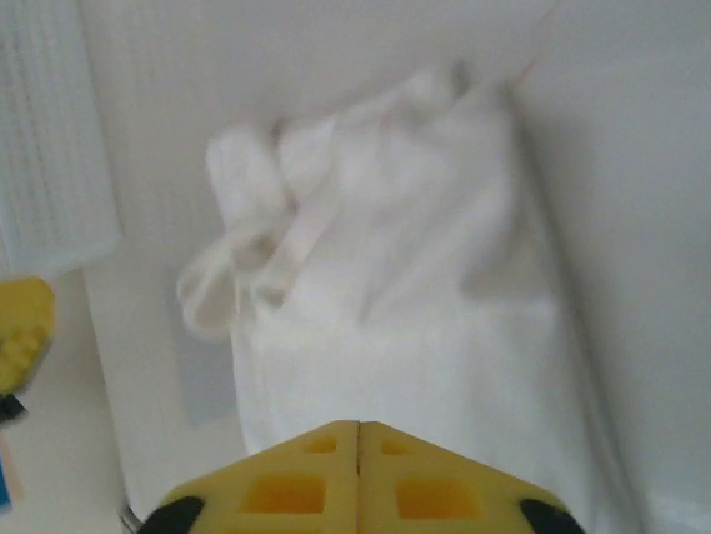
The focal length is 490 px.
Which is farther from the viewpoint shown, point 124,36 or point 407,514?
point 124,36

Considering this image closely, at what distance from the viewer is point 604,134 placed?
153 mm

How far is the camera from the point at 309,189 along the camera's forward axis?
0.861ft

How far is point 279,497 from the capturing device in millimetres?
73

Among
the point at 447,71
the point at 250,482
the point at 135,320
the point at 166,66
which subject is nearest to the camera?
the point at 250,482

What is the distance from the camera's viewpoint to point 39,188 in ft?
1.354

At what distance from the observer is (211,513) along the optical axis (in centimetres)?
6.0

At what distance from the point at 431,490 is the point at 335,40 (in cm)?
21.1

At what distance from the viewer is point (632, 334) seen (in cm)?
15.7

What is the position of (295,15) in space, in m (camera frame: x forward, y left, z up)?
(0.247, 0.030, 0.127)

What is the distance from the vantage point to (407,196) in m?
0.183

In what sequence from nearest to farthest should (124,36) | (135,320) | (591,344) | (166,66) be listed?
(591,344)
(166,66)
(124,36)
(135,320)

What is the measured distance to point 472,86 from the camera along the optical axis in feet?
0.599

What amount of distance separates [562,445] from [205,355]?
0.298 meters

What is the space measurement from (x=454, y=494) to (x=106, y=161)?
495 millimetres

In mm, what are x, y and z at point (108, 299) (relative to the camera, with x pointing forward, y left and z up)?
(579, 294, -39)

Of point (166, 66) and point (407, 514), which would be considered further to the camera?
point (166, 66)

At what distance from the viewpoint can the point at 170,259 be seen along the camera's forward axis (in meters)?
0.416

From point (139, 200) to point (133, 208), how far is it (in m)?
0.019

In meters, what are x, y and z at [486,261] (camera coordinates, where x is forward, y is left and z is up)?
(0.170, -0.045, 0.002)

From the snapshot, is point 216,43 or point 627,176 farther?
point 216,43

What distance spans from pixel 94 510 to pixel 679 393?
31.57 inches
